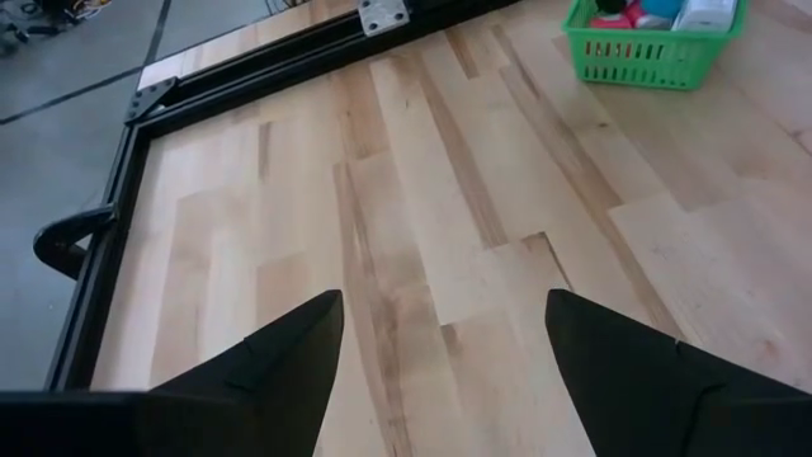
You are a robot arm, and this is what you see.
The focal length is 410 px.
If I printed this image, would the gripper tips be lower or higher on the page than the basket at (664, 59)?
Lower.
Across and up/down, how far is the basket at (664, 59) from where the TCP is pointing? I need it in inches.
6.9 inches right and 2.9 inches up.
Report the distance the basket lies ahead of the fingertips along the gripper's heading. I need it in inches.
Roughly 9.0 inches.
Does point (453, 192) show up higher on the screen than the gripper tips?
Yes.
